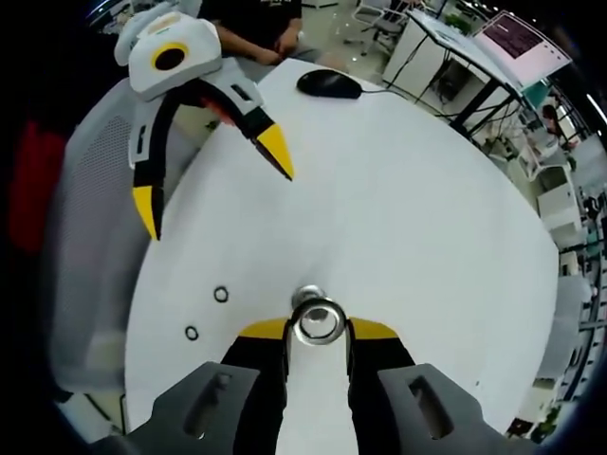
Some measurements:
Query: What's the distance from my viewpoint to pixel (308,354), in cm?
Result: 19.4 cm
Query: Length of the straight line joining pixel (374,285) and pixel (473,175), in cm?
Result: 30.1 cm
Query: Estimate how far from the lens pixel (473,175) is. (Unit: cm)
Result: 28.1 cm
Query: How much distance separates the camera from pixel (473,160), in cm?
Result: 29.2 cm
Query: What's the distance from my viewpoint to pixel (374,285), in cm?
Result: 21.8 cm
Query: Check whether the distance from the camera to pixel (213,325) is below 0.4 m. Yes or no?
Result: yes
